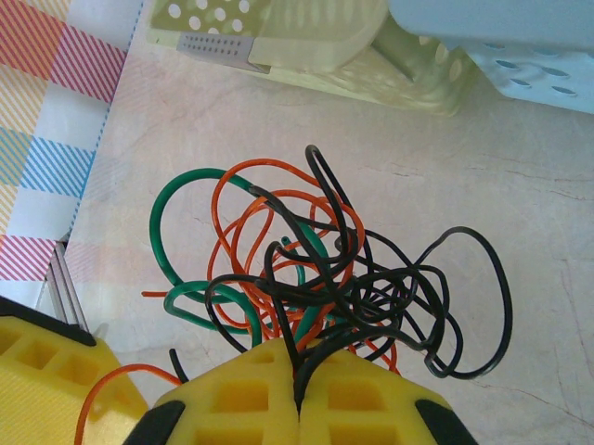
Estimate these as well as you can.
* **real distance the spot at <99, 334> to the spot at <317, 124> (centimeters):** 38.0
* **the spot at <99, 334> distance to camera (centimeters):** 44.0
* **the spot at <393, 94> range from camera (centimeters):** 16.3
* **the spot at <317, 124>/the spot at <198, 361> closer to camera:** spot at <317, 124>
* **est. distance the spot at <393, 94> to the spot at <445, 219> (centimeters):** 6.2
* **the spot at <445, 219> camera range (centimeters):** 16.9
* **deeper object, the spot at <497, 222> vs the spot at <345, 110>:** spot at <345, 110>
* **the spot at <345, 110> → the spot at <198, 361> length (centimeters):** 21.8
